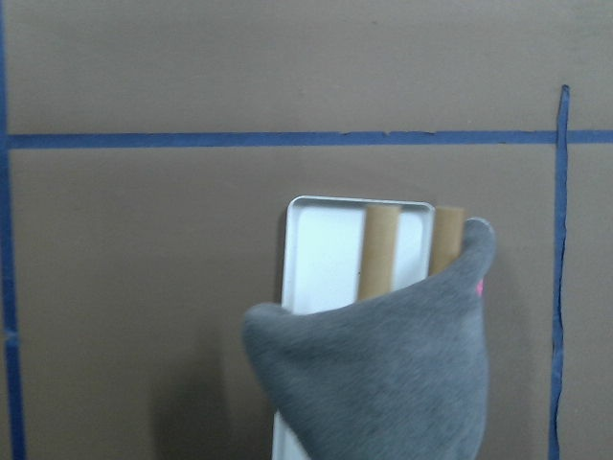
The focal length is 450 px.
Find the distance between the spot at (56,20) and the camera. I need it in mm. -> Measured from the camera, the spot at (56,20) is 299 mm away.
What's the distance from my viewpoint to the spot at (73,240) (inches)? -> The spot at (73,240) has a depth from the camera of 12.2 in.
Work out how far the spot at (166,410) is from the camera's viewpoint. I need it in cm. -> Seen from the camera, the spot at (166,410) lies at a depth of 32.1 cm.
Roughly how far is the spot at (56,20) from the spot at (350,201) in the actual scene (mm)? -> Straight-line distance, the spot at (56,20) to the spot at (350,201): 234 mm.
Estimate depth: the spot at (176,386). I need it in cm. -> From where the picture was taken, the spot at (176,386) is about 32.0 cm away.
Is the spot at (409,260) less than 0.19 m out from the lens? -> nope
